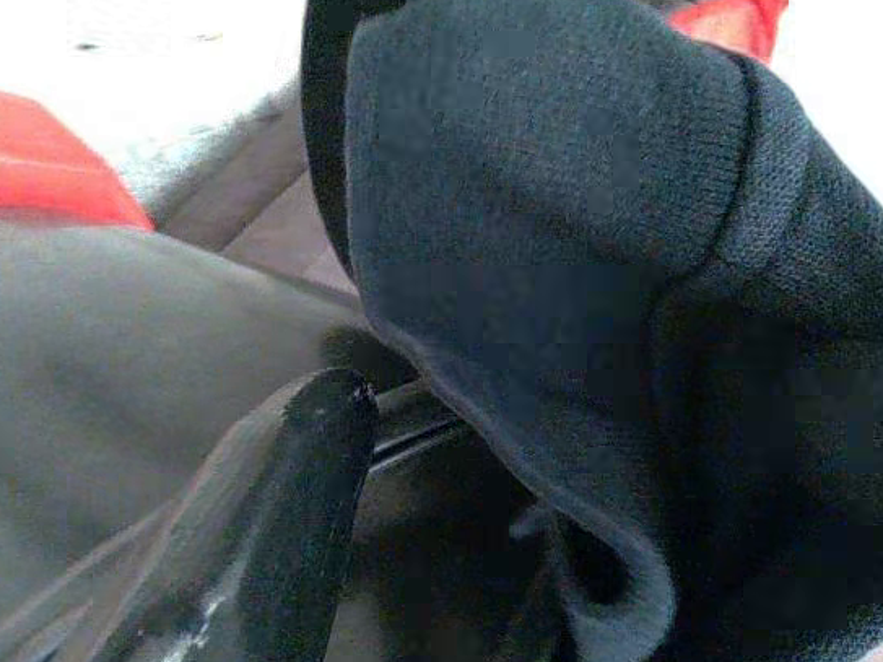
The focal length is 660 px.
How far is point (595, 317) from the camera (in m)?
0.099
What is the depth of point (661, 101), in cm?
8.5
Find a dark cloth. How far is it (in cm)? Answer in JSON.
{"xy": [592, 197], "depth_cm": 9.0}
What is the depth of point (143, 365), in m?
0.124
